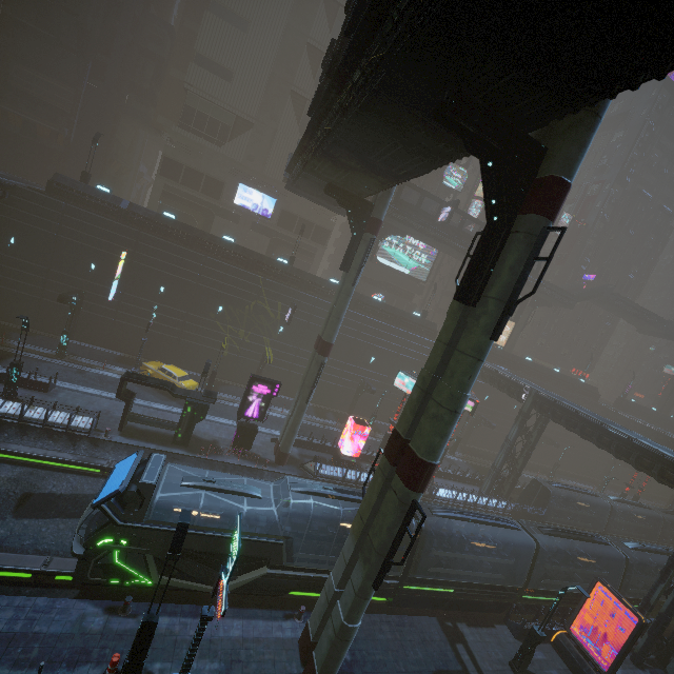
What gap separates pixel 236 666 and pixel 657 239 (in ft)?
270

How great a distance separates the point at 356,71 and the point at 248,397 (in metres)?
19.8

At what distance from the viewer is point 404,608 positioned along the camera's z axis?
18906 millimetres

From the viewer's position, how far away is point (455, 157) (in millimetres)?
12547

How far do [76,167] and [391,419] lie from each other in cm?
4713

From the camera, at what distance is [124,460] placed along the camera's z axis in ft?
46.7

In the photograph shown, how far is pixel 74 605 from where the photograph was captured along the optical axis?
1230 centimetres

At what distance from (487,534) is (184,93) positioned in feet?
190

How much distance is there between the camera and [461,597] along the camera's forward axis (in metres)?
18.2

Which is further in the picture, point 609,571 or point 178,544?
point 609,571

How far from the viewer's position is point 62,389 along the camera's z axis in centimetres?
2427

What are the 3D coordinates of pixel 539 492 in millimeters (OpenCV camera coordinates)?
(17755, 13605, 29516)

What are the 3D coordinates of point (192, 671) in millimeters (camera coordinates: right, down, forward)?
(-5062, 11689, 11781)

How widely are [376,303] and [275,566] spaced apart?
97.4 feet

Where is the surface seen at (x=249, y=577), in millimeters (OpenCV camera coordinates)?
(-3720, 10181, 14258)

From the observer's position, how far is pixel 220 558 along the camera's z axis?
13891mm

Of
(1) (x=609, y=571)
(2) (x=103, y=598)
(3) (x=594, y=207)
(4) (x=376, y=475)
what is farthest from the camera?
(3) (x=594, y=207)

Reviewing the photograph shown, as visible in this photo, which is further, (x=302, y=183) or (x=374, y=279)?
(x=374, y=279)

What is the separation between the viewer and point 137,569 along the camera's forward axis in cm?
1337

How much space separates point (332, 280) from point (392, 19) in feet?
102

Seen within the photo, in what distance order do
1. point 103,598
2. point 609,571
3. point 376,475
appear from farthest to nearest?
point 609,571 → point 103,598 → point 376,475

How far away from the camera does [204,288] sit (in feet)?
111

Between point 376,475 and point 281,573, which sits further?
point 281,573
